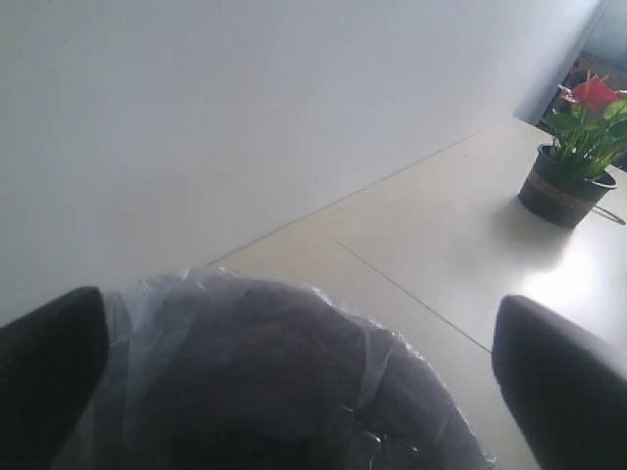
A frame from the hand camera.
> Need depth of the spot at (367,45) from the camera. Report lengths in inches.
Its depth is about 24.0 inches.
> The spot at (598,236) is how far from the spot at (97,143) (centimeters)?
~101.5 centimeters
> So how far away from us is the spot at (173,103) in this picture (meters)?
0.419 meters from the camera.
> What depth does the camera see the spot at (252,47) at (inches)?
17.9 inches or so.
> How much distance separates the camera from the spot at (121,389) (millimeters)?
Close to 290 millimeters.
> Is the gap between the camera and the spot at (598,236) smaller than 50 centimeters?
Nope
